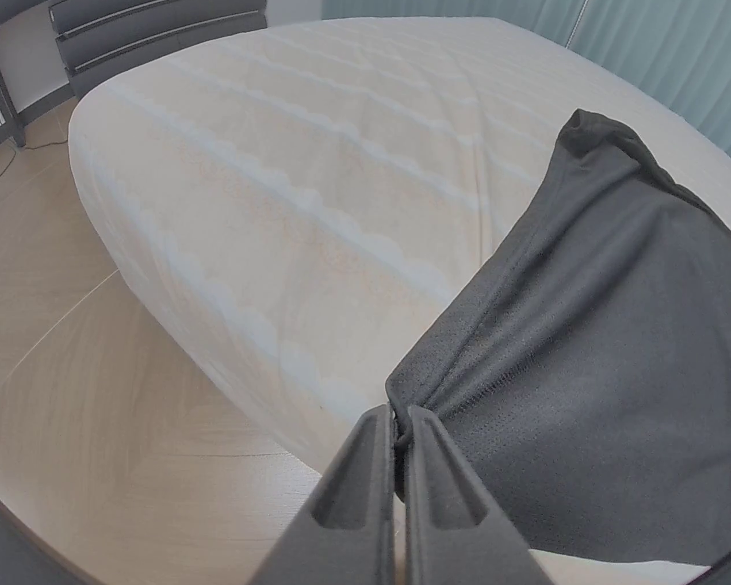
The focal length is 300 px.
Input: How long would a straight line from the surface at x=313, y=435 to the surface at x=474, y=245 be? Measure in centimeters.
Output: About 13.7cm
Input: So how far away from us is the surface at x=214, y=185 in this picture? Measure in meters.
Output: About 0.179m
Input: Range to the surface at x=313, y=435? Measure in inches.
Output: About 5.8in
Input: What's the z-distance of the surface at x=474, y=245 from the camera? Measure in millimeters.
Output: About 167mm
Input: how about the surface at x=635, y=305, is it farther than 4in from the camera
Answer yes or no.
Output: Yes
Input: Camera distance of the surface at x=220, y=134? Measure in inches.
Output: About 8.1in
